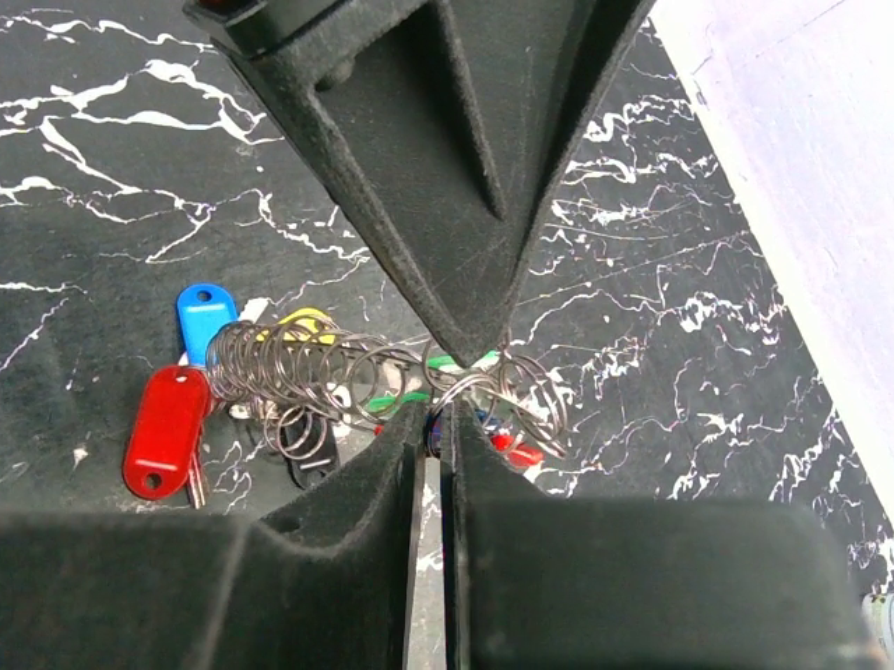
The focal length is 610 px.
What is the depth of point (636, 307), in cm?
44.2
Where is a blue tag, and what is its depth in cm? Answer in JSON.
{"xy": [204, 303], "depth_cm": 24.7}
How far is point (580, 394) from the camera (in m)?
0.38
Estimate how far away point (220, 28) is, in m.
0.07
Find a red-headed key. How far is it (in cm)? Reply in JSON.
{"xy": [176, 397], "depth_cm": 22.0}
